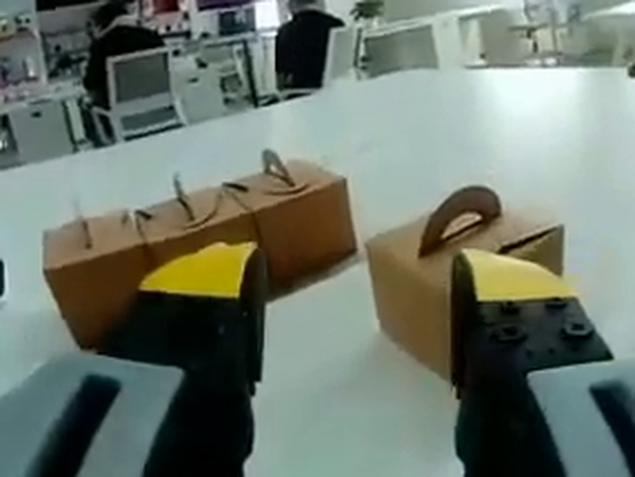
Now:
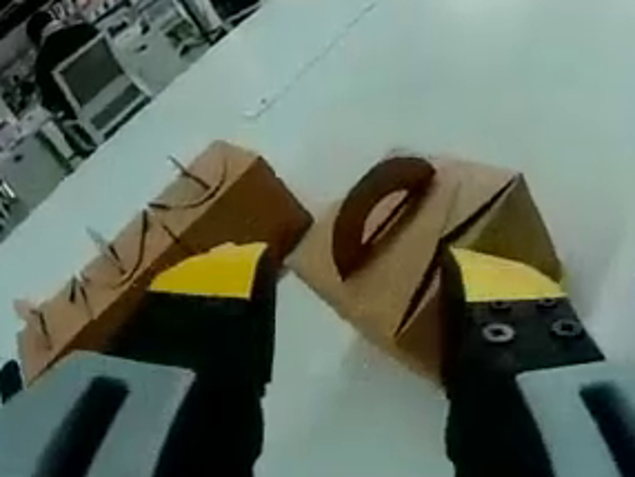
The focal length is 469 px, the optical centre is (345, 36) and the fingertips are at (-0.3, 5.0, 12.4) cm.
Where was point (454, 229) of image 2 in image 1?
[504, 246]
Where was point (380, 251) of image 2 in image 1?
[449, 249]
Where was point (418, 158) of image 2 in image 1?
[494, 194]
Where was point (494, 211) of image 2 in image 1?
[536, 244]
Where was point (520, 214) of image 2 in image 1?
[554, 252]
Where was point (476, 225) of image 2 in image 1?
[521, 248]
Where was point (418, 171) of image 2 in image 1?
[491, 205]
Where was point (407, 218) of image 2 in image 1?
[476, 234]
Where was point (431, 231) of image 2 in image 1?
[494, 242]
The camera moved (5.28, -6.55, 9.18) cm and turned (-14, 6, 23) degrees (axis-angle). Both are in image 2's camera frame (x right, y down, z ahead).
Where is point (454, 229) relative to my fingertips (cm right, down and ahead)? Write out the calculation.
Match in image 1: (504, 246)
Lens distortion: large, but it mostly cancels out here
With the camera's turn undone = (504, 246) rotated by (14, -6, -23) degrees = (486, 57)
Disparity in y = 57 - 229 = -172 px
Pixels from centre = 57 - 36 = 21 px
Depth = (focal length · move down - pixels from centre · move ahead) / disparity = (469 · (-6.55) - 21 · 9.18) / (-172) = (-3071.95 - 192.78) / (-172) = -3264.73 / (-172) = 19.0 cm
Right of the camera ≈ 4.8 cm
Down from the camera ≈ 8.5 cm
Offset = (right, down, depth) - fingertips = (4.8, 8.5, 19.0) - (-0.3, 5.0, 12.4) = (5.1, 3.5, 6.6) cm
Between the fingers? no
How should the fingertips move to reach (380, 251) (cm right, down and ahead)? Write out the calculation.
Match in image 1: (449, 249)
Lens distortion: large, but it mostly cancels out here
With the camera's turn undone = (449, 249) rotated by (14, -6, -23) degrees = (441, 80)
Disparity in y = 80 - 251 = -171 px
Pixels from centre = 80 - 36 = 44 px
Depth = (focal length · move down - pixels from centre · move ahead) / disparity = (469 · (-6.55) - 44 · 9.18) / (-171) = (-3071.95 - 403.92) / (-171) = -3475.87 / (-171) = 20.3 cm
Right of the camera ≈ 1.6 cm
Down from the camera ≈ 10.1 cm
Offset = (right, down, depth) - fingertips = (1.6, 10.1, 20.3) - (-0.3, 5.0, 12.4) = (1.9, 5.1, 7.9) cm
Between the fingers? no
